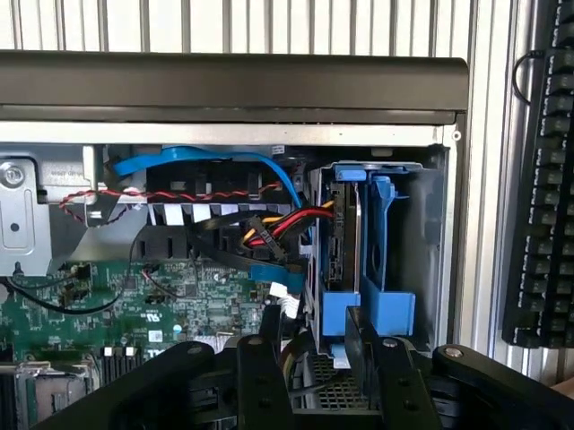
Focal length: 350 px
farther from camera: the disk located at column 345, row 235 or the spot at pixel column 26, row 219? spot at pixel column 26, row 219
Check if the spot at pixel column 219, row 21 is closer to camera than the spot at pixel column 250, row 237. No.
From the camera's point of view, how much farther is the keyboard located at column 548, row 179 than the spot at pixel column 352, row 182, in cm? 12.3
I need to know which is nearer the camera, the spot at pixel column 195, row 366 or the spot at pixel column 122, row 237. spot at pixel column 195, row 366
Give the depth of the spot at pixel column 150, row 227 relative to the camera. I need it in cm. 26.2
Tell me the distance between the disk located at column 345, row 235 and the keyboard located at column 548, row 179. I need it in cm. 24.9
